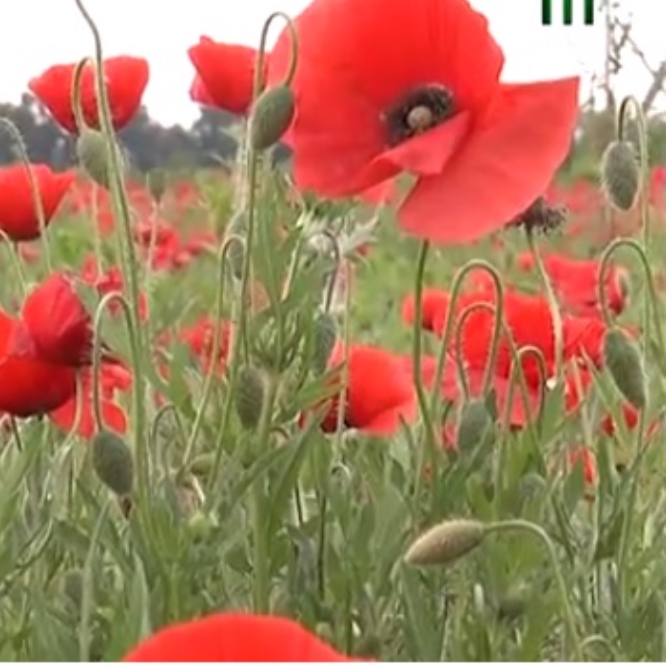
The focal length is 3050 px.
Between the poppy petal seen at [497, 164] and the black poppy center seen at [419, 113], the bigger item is the poppy petal.
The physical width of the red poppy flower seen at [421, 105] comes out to 6.6 centimeters.
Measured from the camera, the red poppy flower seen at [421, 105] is 67.5 centimeters away.
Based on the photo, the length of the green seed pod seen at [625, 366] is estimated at 2.1 centimeters.
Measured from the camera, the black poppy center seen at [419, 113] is 66.5 centimeters away.
